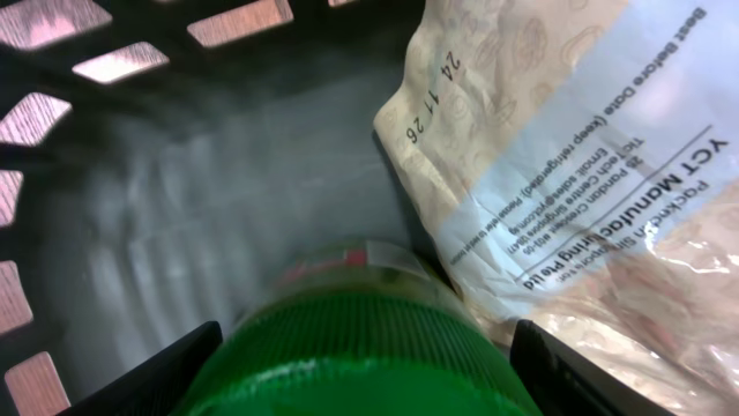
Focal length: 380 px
nearest to gripper (the basket near (69, 150) | the crinkly printed bag near (579, 138)): crinkly printed bag
